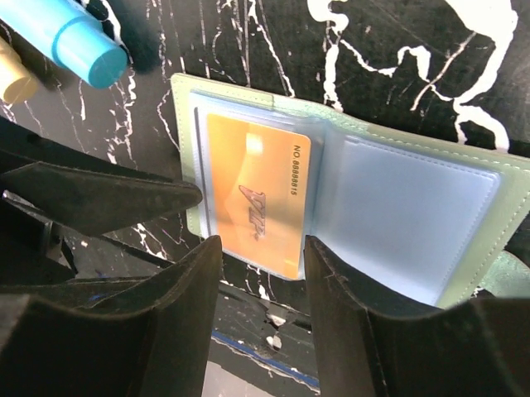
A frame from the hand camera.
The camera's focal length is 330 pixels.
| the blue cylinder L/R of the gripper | left |
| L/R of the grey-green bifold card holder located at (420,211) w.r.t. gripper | right |
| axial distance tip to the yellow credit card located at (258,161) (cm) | 3.0 |
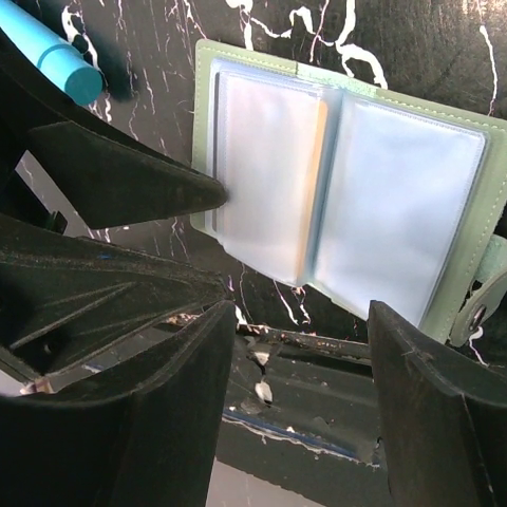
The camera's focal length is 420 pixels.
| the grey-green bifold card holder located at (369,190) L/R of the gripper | right |
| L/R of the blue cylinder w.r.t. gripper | left |
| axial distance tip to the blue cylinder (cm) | 15.0 |
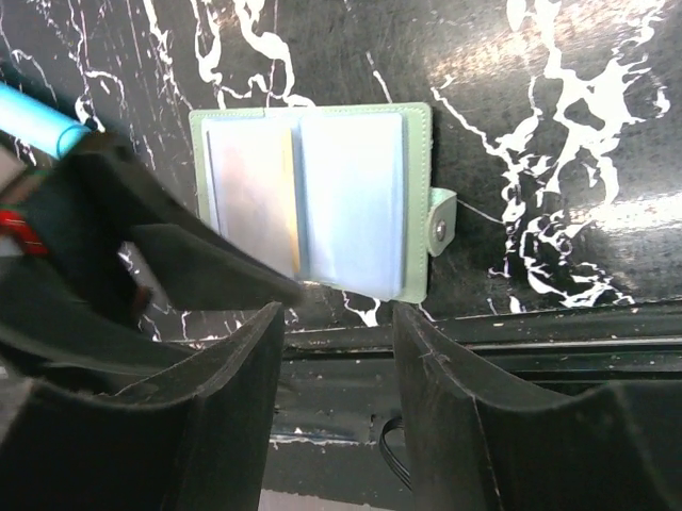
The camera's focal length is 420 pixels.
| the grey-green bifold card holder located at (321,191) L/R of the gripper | left |
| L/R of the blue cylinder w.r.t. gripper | left |
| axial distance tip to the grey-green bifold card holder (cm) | 9.8 |
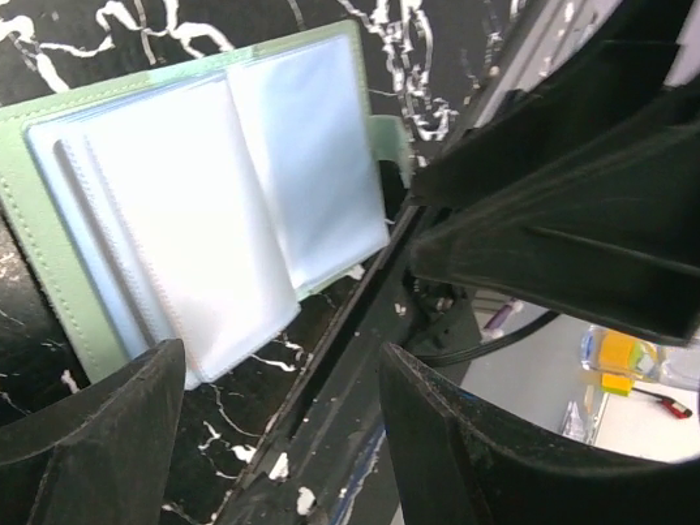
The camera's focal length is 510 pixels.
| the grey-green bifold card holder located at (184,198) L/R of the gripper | left |
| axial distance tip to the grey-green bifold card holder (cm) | 5.0 |
